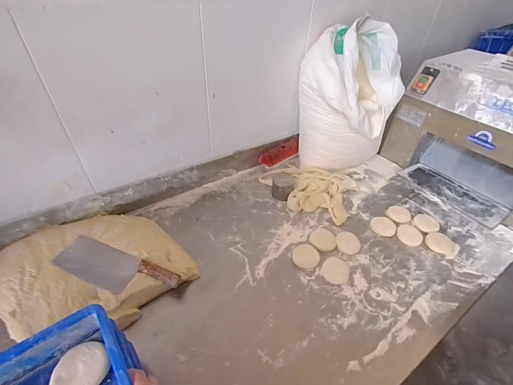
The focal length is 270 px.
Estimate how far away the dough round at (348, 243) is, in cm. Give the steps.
Endpoints: (336, 243), (361, 243)
Actual span ≈ 7.7 cm
Span in pixels = 361 - 336 = 25 px
Distance from the camera = focal length · actual span / span in pixels = 270 · 7.7 / 25 = 83.2 cm
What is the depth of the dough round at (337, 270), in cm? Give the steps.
Endpoints: (320, 270), (350, 270)
Actual span ≈ 8.3 cm
Span in pixels = 350 - 320 = 30 px
Distance from the camera = focal length · actual span / span in pixels = 270 · 8.3 / 30 = 74.7 cm
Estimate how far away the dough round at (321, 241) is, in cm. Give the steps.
Endpoints: (308, 239), (336, 239)
Actual span ≈ 8.4 cm
Span in pixels = 336 - 308 = 28 px
Distance from the camera = focal length · actual span / span in pixels = 270 · 8.4 / 28 = 81.0 cm
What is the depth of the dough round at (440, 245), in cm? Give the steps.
Endpoints: (425, 235), (457, 253)
Actual span ≈ 11.4 cm
Span in pixels = √((457 - 425)² + (253 - 235)²) = 37 px
Distance from the camera = focal length · actual span / span in pixels = 270 · 11.4 / 37 = 83.2 cm
